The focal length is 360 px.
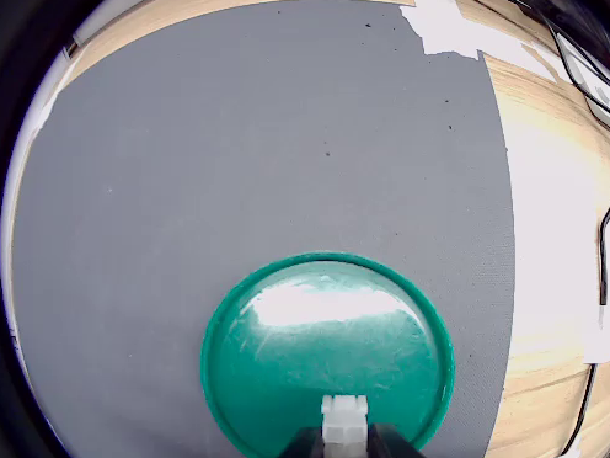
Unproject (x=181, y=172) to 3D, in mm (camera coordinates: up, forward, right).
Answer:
(23, 127, -50)

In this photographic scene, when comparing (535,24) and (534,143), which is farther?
(535,24)

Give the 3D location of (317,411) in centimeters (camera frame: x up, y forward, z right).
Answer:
(-6.0, 10.1, 0.3)

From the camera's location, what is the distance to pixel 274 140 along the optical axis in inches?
4.97

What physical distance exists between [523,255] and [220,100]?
0.14 m

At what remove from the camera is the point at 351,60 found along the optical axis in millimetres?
132

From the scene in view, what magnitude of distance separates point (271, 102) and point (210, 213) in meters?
0.05

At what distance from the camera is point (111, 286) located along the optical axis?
121 mm

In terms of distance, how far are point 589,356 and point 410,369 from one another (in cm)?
10.2

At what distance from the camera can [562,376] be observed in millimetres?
95

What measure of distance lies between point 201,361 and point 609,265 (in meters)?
0.19

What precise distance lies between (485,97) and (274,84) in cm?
9.2

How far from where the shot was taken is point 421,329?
10.3 centimetres

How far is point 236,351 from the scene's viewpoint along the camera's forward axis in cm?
10.7

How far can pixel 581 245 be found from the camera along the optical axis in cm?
10.7

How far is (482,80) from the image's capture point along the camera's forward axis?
0.415 feet

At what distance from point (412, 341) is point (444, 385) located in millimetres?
21

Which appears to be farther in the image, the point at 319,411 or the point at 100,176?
the point at 100,176

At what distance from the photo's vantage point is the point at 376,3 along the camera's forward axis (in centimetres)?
14.2

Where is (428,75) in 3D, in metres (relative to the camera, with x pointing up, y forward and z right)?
(0.068, 0.128, 0.051)
